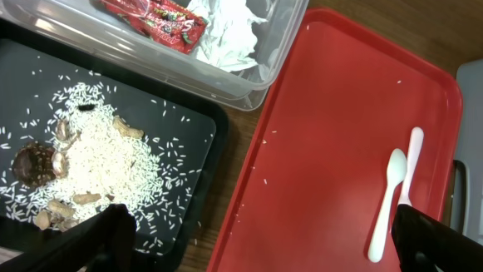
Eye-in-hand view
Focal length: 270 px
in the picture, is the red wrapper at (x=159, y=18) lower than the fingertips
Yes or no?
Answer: no
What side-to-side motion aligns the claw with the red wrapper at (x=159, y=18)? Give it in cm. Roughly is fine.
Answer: left by 12 cm
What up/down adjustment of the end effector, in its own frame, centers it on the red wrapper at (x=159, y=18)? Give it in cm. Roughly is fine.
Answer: up by 4 cm
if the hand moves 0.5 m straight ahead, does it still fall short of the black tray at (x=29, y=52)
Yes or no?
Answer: no
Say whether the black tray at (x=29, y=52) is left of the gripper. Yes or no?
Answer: yes
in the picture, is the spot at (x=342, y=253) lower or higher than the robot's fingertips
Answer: lower
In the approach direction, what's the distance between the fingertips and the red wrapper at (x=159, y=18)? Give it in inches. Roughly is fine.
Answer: 10 in
